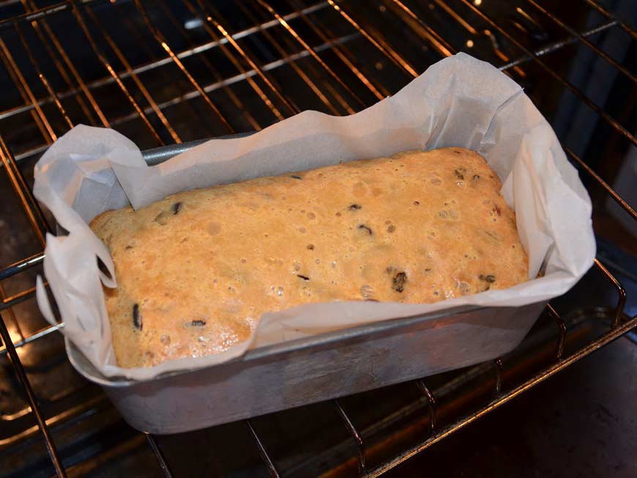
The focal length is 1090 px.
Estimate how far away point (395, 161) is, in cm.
58.5
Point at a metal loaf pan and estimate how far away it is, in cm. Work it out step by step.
Location: (312, 365)
Edges: (110, 398), (531, 325)
Apparent size = sqrt((531 - 110)^2 + (398 - 325)^2) = 427 px
True size ≈ 20.2 cm
Distance from the camera = focal length * true size / apparent size = 1090 * 20.2 / 427 = 51.6 cm
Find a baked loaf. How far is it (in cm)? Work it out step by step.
Location: (304, 247)
Edges: (105, 288), (509, 209)
Apparent size = sqrt((509 - 105)^2 + (288 - 209)^2) = 412 px
True size ≈ 20.6 cm
Distance from the camera = focal length * true size / apparent size = 1090 * 20.6 / 412 = 54.5 cm
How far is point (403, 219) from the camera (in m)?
0.554
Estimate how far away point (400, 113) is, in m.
0.589
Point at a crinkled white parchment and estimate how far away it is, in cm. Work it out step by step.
Location: (306, 146)
Edges: (47, 238), (565, 163)
Apparent size = sqrt((565 - 47)^2 + (238 - 163)^2) = 523 px
True size ≈ 26.7 cm
Distance from the camera = focal length * true size / apparent size = 1090 * 26.7 / 523 = 55.6 cm
